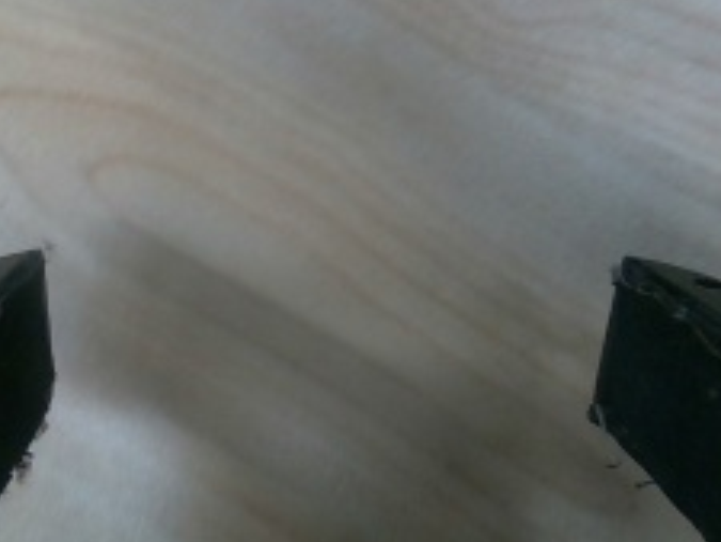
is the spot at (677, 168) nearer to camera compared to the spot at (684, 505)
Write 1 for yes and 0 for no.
0

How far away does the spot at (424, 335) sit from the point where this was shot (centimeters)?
11.6

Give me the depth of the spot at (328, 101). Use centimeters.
11.4

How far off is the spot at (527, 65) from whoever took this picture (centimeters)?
11.8

